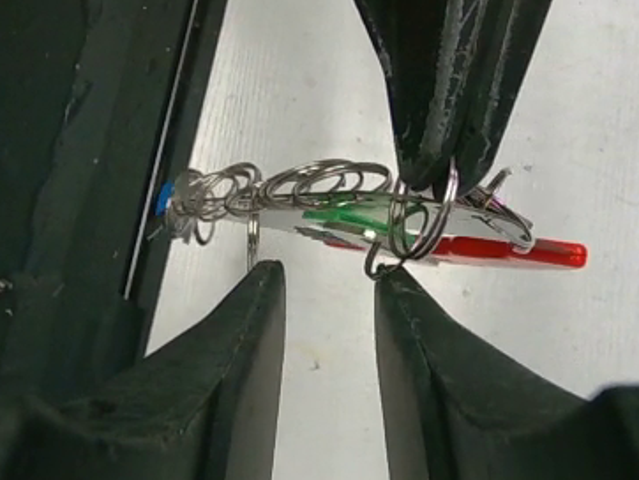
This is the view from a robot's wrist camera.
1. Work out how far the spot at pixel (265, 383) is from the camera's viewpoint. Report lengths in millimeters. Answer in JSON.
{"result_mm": 121}
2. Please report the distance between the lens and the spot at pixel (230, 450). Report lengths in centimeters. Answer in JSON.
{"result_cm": 8}
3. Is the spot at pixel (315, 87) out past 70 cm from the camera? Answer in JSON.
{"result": false}
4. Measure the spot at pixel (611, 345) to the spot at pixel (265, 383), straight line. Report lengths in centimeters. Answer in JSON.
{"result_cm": 38}
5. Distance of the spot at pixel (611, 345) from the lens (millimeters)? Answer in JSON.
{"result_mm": 445}
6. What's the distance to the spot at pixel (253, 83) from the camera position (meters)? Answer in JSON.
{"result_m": 0.47}
